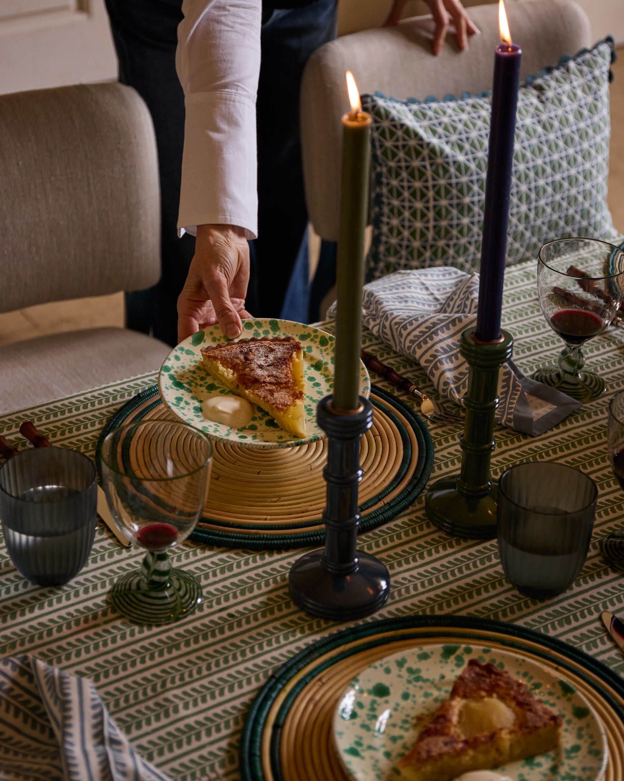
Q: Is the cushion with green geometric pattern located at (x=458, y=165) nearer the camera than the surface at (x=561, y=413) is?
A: No.
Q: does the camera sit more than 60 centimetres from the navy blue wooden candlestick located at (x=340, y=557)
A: Yes.
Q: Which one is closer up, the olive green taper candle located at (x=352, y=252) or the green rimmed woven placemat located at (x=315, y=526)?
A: That would be the olive green taper candle.
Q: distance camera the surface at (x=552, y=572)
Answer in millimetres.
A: It's 1314 millimetres away.
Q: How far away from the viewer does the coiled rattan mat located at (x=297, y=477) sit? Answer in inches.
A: 59.2 inches from the camera.
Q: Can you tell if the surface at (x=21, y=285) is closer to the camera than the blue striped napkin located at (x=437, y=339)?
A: No.
